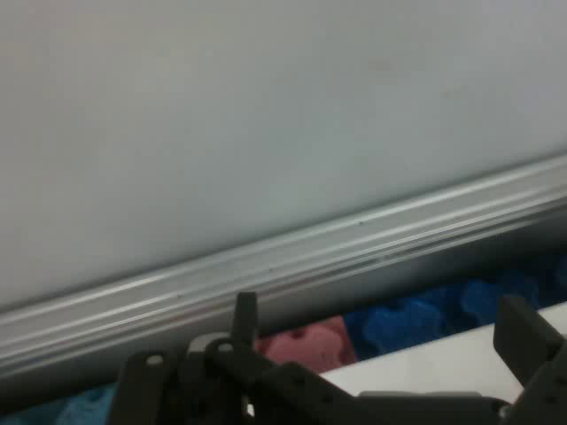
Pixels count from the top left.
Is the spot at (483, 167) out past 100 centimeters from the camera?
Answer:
No
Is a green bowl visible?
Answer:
No
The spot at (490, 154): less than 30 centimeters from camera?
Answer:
No
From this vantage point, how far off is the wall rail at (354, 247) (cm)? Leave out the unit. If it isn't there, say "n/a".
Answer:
60.1
